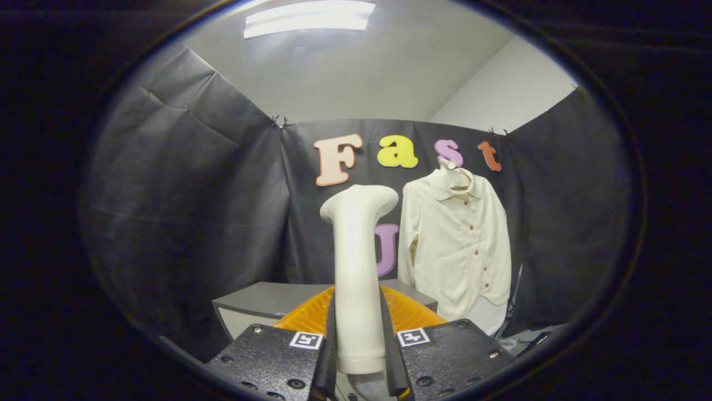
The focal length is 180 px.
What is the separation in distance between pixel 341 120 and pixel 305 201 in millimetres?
652

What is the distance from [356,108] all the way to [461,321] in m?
2.665

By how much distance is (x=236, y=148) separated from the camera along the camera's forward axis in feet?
1.923

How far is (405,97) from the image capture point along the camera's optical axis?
2.047m

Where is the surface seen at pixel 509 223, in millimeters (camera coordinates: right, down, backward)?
(952, 115, -870)

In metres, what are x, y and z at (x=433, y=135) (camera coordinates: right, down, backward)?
(0.486, -0.551, -1.055)

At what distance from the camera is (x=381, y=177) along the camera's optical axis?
0.930 m

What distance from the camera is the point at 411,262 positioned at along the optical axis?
1.592ft

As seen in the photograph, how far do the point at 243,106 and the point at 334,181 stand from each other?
658 millimetres

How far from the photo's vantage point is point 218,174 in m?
0.496

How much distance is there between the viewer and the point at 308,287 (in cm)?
54.9

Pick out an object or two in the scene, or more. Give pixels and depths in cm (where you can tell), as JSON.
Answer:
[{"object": "ceiling light", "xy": [308, 18]}, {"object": "grey table", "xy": [262, 301], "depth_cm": 35.6}, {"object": "garment steamer", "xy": [357, 267], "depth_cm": 12.8}, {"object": "cream button-front shirt", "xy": [459, 245], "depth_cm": 49.3}]

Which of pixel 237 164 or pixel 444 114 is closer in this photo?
pixel 237 164

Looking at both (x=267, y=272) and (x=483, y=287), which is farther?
(x=267, y=272)

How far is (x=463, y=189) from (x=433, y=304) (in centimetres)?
47.0

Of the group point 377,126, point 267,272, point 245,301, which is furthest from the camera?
point 377,126

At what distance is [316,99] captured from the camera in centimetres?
189.7

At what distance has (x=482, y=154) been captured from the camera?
1047 mm
